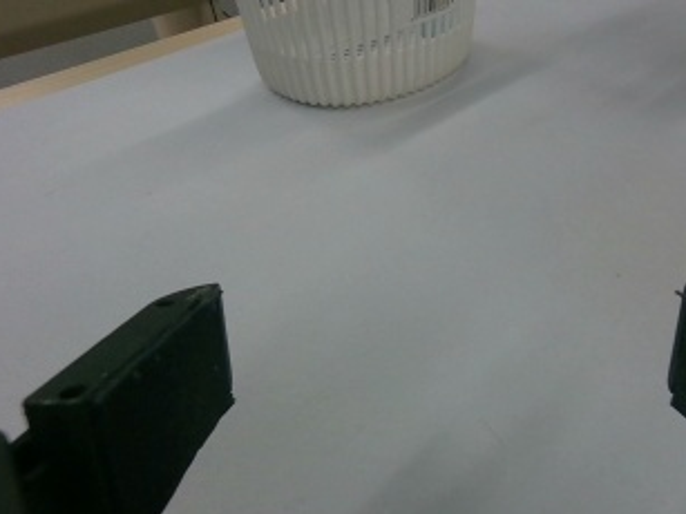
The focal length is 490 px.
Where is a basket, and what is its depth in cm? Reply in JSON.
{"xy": [347, 52], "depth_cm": 27.1}
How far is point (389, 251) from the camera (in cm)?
21.3
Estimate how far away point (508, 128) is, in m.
0.280
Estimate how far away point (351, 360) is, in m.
0.174
